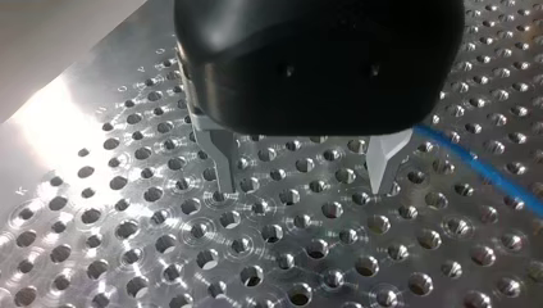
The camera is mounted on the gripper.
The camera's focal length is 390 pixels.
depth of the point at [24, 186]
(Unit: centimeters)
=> Its depth is about 19.1 centimeters.
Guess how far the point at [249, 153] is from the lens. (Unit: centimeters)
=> The camera is 19.4 centimeters from the point at [249, 153].
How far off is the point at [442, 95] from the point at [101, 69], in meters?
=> roughly 0.205 meters
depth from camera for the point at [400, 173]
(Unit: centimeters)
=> I'd say 18.0 centimeters.
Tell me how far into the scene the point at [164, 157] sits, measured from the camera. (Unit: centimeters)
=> Depth: 19.7 centimeters.
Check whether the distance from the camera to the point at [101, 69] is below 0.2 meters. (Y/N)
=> N
